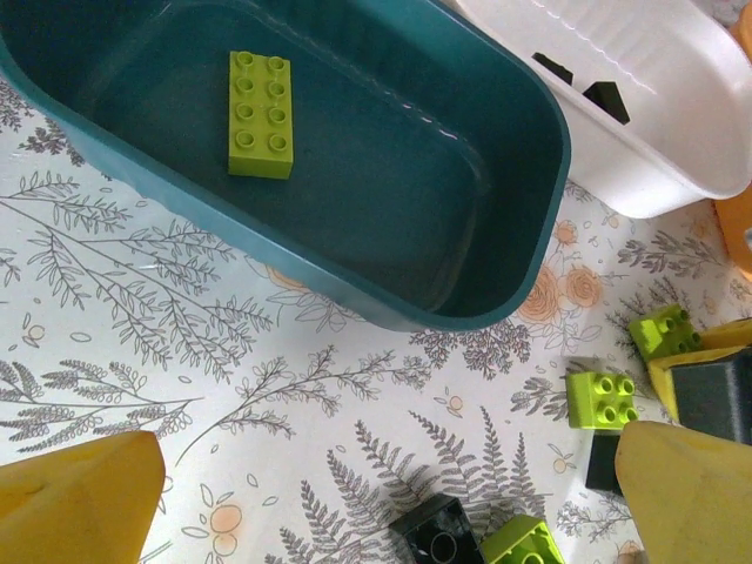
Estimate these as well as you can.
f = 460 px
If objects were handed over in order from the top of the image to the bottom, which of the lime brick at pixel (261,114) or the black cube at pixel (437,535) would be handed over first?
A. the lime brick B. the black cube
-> A
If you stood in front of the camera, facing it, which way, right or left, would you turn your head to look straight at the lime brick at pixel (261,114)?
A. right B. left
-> A
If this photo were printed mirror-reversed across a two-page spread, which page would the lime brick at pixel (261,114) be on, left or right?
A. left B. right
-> B
